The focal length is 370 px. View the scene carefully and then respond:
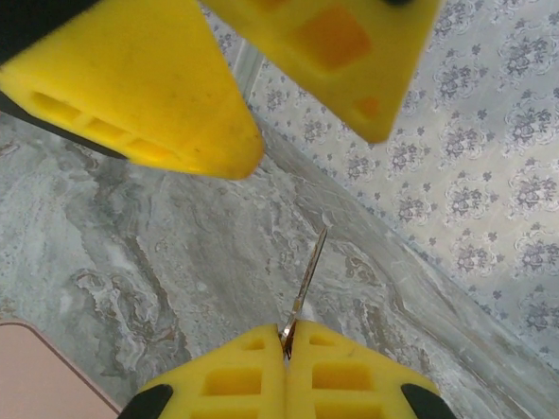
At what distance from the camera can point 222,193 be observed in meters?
0.490

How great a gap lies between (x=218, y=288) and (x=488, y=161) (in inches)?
15.29

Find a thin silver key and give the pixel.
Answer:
(305,278)

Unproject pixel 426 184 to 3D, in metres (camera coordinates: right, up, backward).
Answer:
(0.220, 0.037, -0.551)

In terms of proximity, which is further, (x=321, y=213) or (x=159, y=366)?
(x=321, y=213)

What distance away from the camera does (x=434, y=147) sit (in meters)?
0.533

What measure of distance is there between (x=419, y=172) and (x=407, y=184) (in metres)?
0.027

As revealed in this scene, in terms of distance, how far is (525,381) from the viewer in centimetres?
42.9

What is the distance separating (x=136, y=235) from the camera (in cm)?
37.8

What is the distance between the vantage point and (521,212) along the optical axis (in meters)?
0.472

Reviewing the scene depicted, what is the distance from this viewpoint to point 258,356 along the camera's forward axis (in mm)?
75

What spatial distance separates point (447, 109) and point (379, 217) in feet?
0.637

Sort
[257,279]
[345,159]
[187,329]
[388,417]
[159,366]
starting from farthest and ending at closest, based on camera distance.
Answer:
[345,159]
[257,279]
[187,329]
[159,366]
[388,417]

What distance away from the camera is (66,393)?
0.815 ft

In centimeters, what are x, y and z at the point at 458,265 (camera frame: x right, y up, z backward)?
(26.2, -8.2, -53.8)

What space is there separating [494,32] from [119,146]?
54.4cm

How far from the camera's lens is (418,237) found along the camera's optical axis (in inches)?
22.47

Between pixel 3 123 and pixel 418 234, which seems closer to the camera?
pixel 3 123
